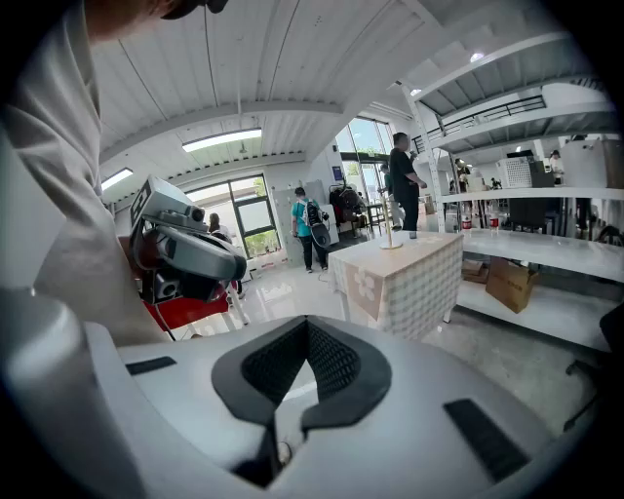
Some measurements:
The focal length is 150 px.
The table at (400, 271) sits 58.9 cm from the camera.
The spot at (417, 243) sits 85.3 cm from the camera.
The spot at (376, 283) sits 61.7 cm from the camera.
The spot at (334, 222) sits 385.0 cm from the camera.
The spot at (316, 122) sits 244.5 cm from the camera.
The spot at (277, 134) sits 259.1 cm from the camera.
